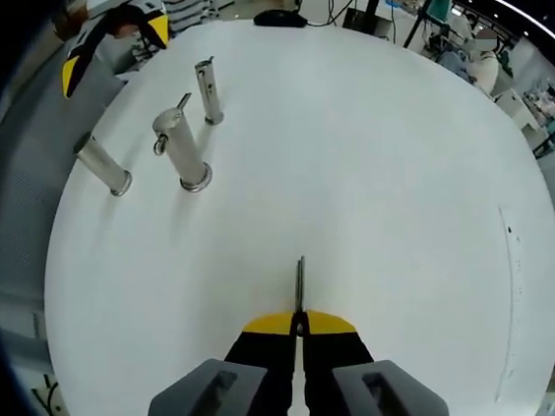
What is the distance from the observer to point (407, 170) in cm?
16.8

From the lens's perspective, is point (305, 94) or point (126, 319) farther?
point (305, 94)

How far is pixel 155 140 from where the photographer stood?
172 mm

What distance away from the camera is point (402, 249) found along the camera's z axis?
0.138m

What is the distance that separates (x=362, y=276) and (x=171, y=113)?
0.518 feet

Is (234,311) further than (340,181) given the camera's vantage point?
No

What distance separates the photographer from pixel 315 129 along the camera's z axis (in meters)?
0.180

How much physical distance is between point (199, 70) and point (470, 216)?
0.956ft

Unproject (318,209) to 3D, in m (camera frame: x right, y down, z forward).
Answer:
(0.029, 0.001, 0.148)

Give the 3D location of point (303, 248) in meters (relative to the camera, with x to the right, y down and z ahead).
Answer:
(0.017, 0.027, 0.136)

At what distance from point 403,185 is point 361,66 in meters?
0.218

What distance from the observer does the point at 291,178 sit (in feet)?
0.515

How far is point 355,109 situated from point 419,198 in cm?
11.5

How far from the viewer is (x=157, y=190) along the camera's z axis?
0.150 meters

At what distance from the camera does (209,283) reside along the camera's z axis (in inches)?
4.90

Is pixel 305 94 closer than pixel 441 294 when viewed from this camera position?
No

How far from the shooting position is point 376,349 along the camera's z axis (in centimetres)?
10.8
